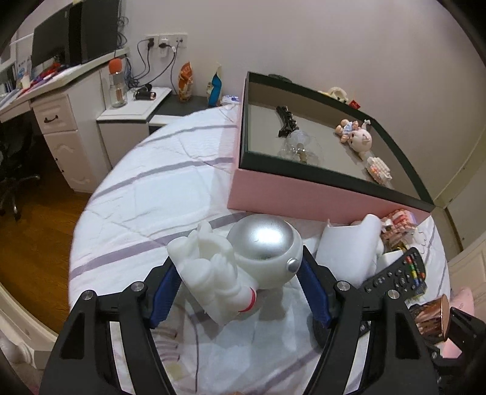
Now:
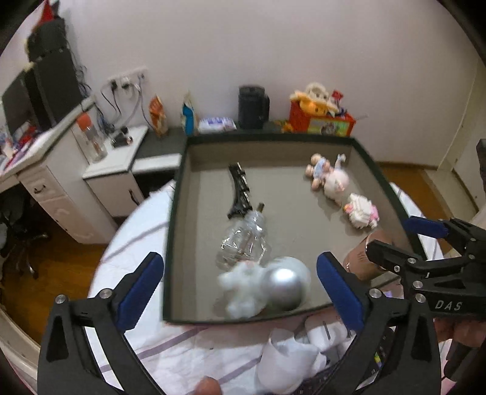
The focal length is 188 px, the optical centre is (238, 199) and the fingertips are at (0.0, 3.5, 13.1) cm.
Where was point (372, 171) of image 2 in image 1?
[388, 146]
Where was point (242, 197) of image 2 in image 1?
[291, 123]
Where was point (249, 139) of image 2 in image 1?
[297, 91]
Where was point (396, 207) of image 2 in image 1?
[410, 175]
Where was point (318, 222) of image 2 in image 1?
[347, 163]
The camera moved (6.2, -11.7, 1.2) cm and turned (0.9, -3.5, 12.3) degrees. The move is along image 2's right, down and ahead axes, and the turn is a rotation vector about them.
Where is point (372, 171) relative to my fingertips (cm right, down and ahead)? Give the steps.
Same point in image 1: (388, 146)
Lens distortion: too large to triangulate
Depth ≈ 23.4 cm
Right of the camera ≈ 20.7 cm
Down from the camera ≈ -4.3 cm
Offset = (right, down, depth) − fingertips = (20.7, -4.3, 23.4) − (0.0, 3.5, 13.1) = (20.7, -7.8, 10.3) cm
Between the fingers? no
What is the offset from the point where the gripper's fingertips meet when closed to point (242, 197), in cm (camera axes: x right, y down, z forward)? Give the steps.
Same point in image 1: (291, 123)
Lens distortion: too large to triangulate
Depth ≈ 23.3 cm
Right of the camera = (x − centre x) × depth ÷ focal length = (242 − 238) × 23.3 ÷ 188 = 0.5 cm
Down from the camera = (y − centre y) × depth ÷ focal length = (197 − 199) × 23.3 ÷ 188 = -0.2 cm
Offset = (right, down, depth) − fingertips = (0.5, -0.2, 23.3) − (0.0, 3.5, 13.1) = (0.5, -3.7, 10.2) cm
Between the fingers? no
